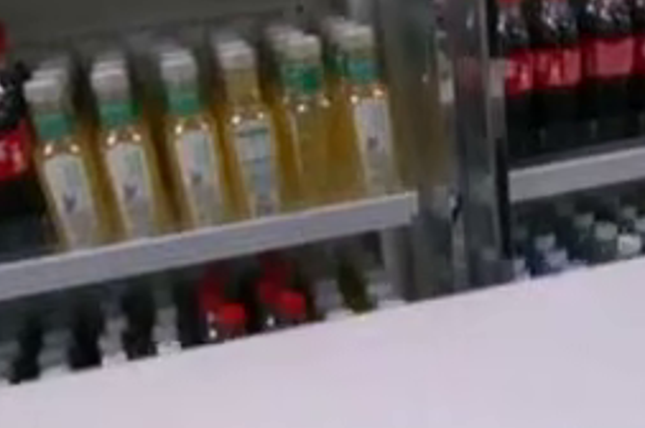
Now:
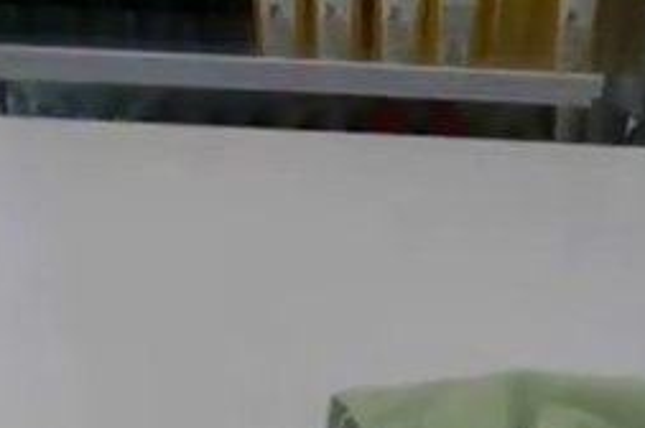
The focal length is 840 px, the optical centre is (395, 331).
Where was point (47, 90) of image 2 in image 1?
out of view
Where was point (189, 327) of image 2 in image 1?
out of view
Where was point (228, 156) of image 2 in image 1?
[53, 418]
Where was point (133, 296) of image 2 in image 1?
out of view
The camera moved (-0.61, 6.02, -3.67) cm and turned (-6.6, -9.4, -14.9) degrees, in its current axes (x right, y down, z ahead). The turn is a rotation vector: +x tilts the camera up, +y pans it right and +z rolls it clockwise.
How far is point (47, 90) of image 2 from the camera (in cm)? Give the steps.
Same point in image 1: out of view, so can't triangulate
Depth ~ 124.4 cm
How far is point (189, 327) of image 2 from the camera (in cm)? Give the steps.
Same point in image 1: out of view, so can't triangulate
Depth ~ 34.0 cm
